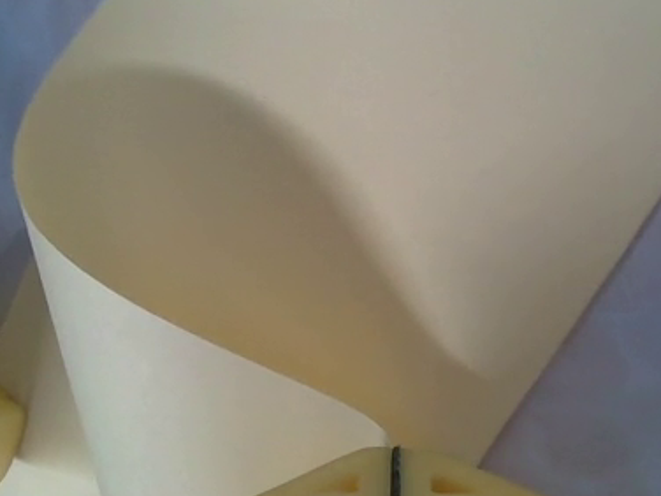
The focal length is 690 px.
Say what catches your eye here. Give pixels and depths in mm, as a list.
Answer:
- sheet [500, 41]: 98 mm

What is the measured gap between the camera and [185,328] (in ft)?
0.405

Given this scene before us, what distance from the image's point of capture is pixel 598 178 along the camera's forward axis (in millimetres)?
93

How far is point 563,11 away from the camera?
0.093 meters

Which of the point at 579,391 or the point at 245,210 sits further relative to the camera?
the point at 245,210

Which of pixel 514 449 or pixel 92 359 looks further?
pixel 92 359

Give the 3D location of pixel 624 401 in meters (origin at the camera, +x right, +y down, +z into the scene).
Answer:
(0.041, 0.022, 0.094)

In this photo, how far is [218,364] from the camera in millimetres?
118

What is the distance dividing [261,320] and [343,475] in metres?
0.039

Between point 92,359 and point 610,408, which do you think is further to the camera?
point 92,359

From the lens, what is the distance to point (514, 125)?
9.8 cm

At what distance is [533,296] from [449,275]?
0.52 inches

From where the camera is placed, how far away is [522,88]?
97mm

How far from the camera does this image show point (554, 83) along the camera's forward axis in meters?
0.095

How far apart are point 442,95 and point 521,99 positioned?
0.040 feet

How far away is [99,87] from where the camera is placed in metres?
0.132

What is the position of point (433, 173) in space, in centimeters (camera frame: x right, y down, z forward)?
(1.6, -1.1, 10.4)

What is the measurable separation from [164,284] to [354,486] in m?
0.057
